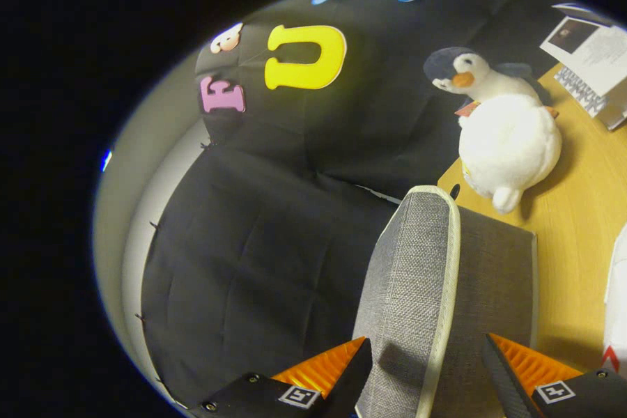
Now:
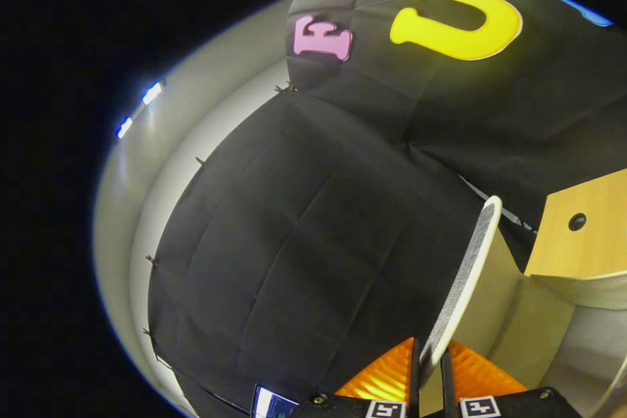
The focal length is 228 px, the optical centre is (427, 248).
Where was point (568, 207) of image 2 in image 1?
[449, 183]
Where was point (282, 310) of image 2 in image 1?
[246, 342]
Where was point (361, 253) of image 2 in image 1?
[296, 277]
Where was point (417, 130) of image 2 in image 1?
[315, 158]
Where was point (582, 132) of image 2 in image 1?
[436, 112]
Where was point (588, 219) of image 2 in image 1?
[460, 187]
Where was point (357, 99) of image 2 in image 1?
[263, 144]
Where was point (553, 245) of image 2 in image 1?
hidden
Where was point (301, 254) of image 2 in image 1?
[248, 289]
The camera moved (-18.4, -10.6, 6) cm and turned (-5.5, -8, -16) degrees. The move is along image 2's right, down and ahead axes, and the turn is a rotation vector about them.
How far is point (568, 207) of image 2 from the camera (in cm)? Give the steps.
Match in image 1: (449, 183)
Lens distortion: too large to triangulate
Depth ≈ 58.1 cm
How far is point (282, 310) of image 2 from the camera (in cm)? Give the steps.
Match in image 1: (246, 342)
Lens distortion: too large to triangulate
Depth ≈ 73.5 cm
